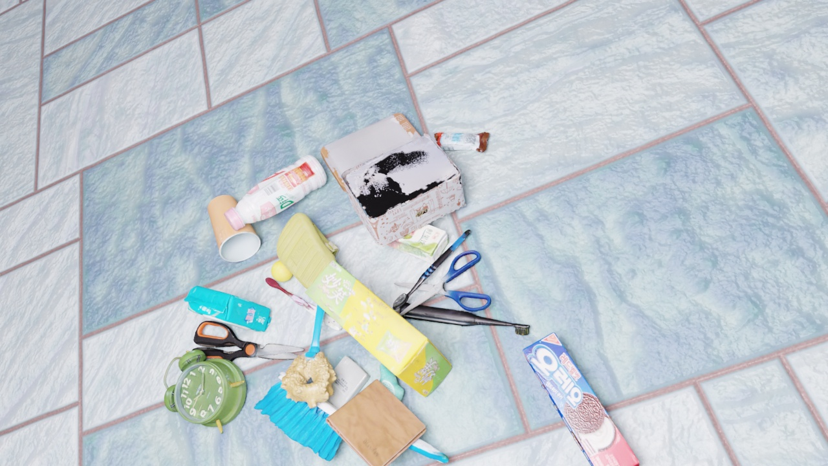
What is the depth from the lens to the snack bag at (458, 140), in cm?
107.9
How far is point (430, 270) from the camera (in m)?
0.978
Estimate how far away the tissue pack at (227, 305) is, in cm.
103.8
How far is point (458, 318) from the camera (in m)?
0.937
